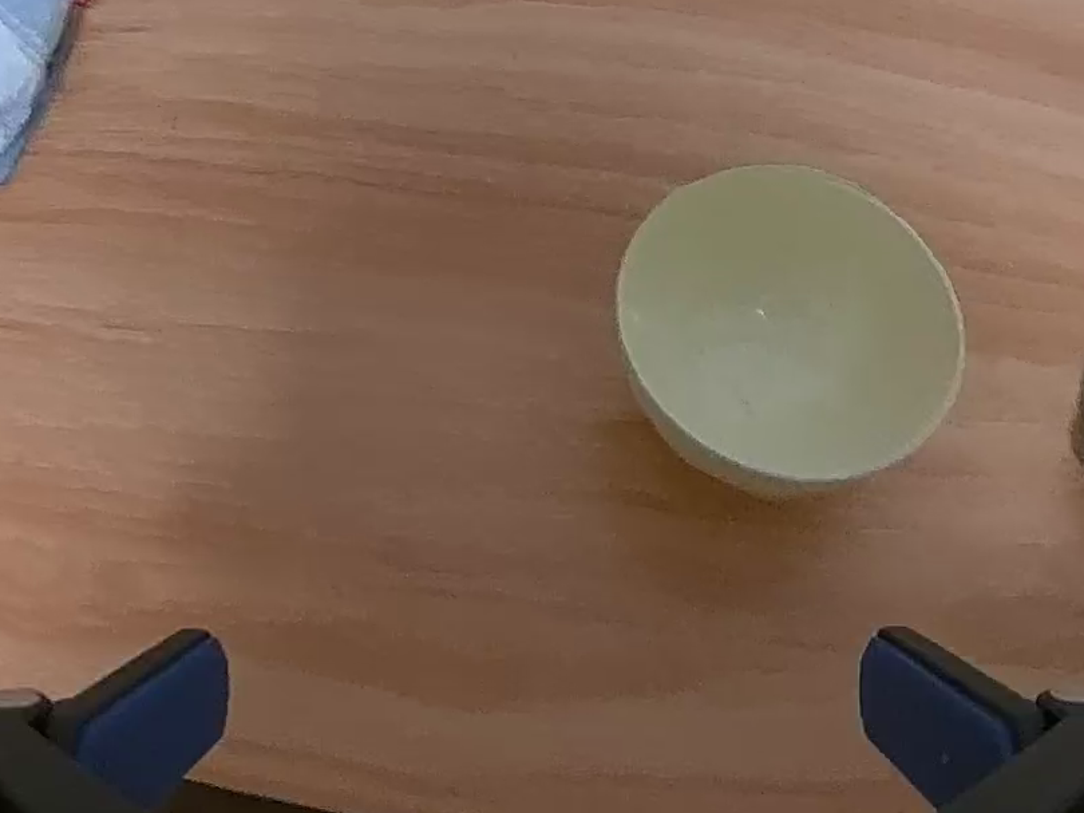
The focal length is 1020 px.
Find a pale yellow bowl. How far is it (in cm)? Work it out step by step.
Pixel: (788, 327)
Opposite edges: (736, 169), (842, 485)
Size in the image = sqrt((842 - 736)**2 + (485 - 169)**2) = 333 px
Actual size ~ 11.5 cm
Depth = focal length * actual size / size in the image = 1020 * 11.5 / 333 = 35.2 cm
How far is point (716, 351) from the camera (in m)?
0.37
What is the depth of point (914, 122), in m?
0.46
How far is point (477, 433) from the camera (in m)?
0.38
